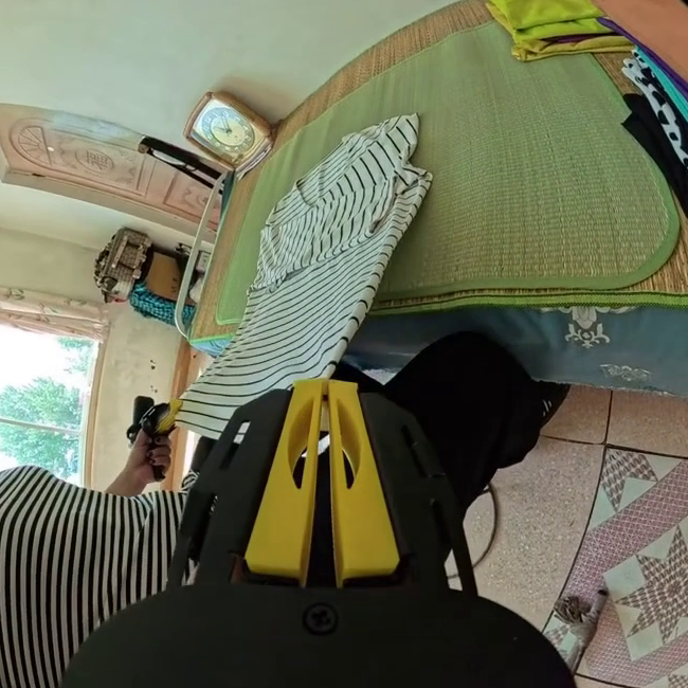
What depth does the camera see point (220, 487) at?
=> 2.6 inches
Which of point (522, 283) or point (124, 189) is the shorter distance from the camera?
=> point (522, 283)
I need to know which of point (368, 512) and point (365, 333) is farther from the camera.
=> point (365, 333)
